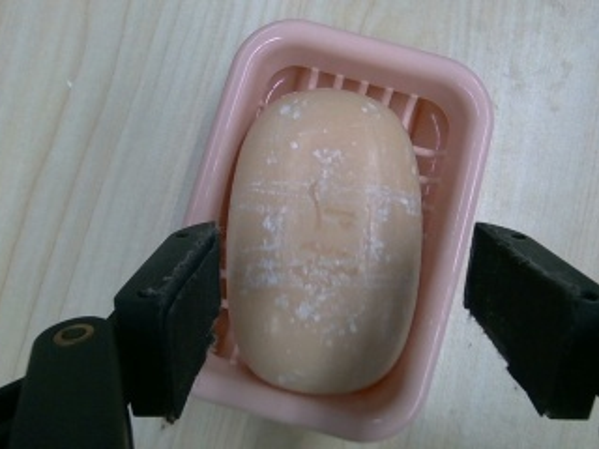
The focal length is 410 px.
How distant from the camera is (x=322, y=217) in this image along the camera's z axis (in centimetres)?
11.2

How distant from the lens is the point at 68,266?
15.7cm

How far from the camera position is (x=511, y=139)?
15.7cm

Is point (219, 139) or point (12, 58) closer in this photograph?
point (219, 139)

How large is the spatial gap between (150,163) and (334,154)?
0.081 metres

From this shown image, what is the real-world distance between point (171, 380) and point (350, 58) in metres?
0.110

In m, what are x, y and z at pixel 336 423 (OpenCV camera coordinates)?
(0.011, 0.059, 0.120)

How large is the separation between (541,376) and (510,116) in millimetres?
117

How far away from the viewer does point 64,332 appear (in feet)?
0.219

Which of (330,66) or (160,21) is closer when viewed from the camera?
(330,66)

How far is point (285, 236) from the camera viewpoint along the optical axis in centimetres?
11.2

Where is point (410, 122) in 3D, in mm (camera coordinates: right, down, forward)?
(39, -36, 142)

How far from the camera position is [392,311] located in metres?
0.113

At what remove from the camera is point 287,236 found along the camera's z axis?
11.2 cm

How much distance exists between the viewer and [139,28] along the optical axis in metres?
0.162

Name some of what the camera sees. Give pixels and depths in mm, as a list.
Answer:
- pink ribbed plastic soap dish [459,113]: 130 mm

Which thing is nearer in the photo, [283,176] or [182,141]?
[283,176]

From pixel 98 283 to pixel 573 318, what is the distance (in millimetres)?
152
